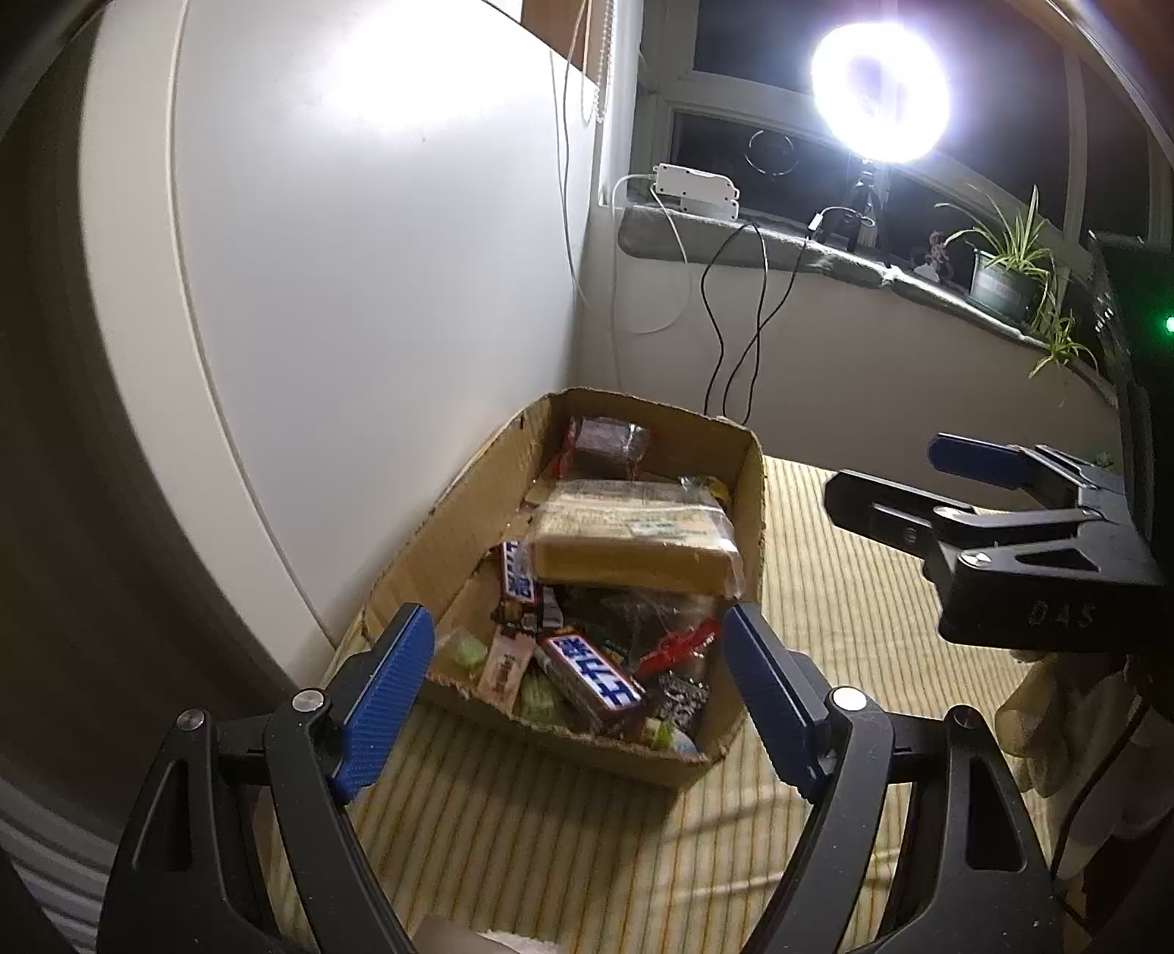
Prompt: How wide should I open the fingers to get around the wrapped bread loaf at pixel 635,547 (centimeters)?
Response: Close to 11 centimeters.

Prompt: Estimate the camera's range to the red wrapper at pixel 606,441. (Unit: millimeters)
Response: It's roughly 346 millimeters from the lens.

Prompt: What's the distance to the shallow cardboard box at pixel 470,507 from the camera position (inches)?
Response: About 11 inches from the camera.

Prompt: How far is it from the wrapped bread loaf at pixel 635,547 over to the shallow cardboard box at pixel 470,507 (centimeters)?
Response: They're about 10 centimeters apart.

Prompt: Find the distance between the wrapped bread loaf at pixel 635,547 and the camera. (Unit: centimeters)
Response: I'd say 23 centimeters.

